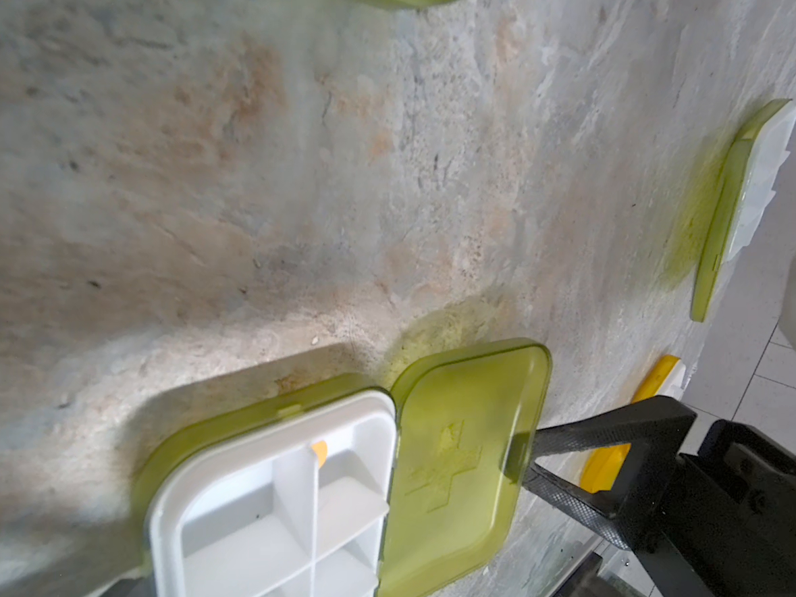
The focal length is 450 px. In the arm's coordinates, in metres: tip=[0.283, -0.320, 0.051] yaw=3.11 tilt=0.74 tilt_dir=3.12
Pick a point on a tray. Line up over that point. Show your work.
Tray: pixel (263, 541)
Where the gripper would land: (300, 527)
Error right in the image ~ -0.007 m
Error up in the image ~ -0.004 m
Image right, in the arm's axes = (cos(yaw), sin(yaw)) = (cos(3.11), sin(3.11)) = (-1.000, 0.032)
Image up, in the arm's axes = (-sin(yaw), cos(yaw)) = (-0.032, -1.000)
Move = error right * image right + error up * image up = -0.007 * (-1.000, 0.032) + (-0.004) * (-0.032, -1.000) = (0.007, 0.004) m
Target = tip + move = (0.283, -0.320) + (0.007, 0.004) = (0.290, -0.316) m
Length of the move = sqrt(0.007**2 + 0.004**2) = 0.008 m
Lined up already (within 0.02 m)? 0.008 < 0.02, so yes
